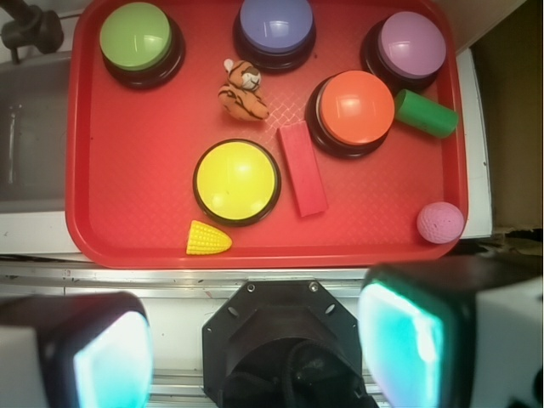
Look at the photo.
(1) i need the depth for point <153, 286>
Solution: 29.9 centimeters
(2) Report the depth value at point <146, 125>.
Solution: 30.1 centimeters
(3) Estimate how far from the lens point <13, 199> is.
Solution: 30.9 centimeters
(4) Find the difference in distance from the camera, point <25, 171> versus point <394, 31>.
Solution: 4.1 centimeters
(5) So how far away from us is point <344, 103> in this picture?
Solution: 26.7 centimeters
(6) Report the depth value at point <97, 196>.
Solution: 29.8 centimeters
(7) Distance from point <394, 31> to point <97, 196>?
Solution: 35.5 centimeters
